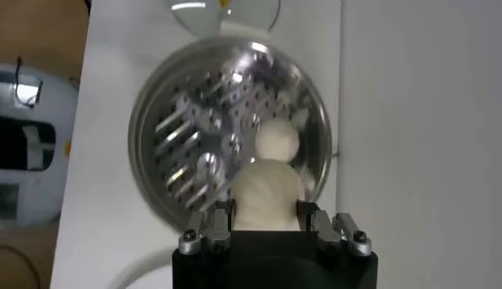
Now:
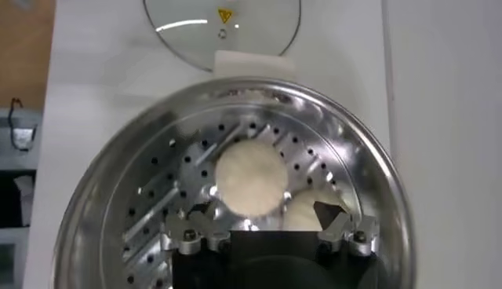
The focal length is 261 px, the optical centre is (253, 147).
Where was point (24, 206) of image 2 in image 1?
[30, 152]
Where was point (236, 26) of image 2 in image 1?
[229, 11]
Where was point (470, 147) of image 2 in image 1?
[395, 121]
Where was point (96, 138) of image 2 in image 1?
[122, 83]
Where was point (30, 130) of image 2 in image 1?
[35, 88]
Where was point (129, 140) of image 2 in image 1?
[171, 67]
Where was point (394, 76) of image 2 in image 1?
[345, 63]
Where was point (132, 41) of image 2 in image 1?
[152, 14]
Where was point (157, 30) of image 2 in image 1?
[172, 8]
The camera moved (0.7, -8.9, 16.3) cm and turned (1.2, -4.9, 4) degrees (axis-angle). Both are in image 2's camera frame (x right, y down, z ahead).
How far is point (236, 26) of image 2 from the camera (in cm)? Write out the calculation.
Same point in image 1: (229, 11)
Lens distortion: small
Corrected for the turn = (229, 11) rotated by (-1.2, 4.9, -4) degrees = (242, 20)
Parallax in x = 242 − 236 = 6 px, too small to triangulate
Estimated depth ≈ 46.3 cm
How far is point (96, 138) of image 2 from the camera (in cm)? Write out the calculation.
Same point in image 1: (122, 83)
Lens distortion: small
Corrected for the turn = (122, 83) rotated by (-1.2, 4.9, -4) degrees = (146, 99)
Parallax in x = 146 − 96 = 50 px
Pixels from centre = 146 − 253 = -107 px
Depth = (focal length × move right − pixels from centre × move ahead) ÷ parallax = (261 × 0.7 − (-107) × 16.3) ÷ 50 = (182.7 − (-1744.1)) ÷ 50 = 1926.8 ÷ 50 = 38.5 cm
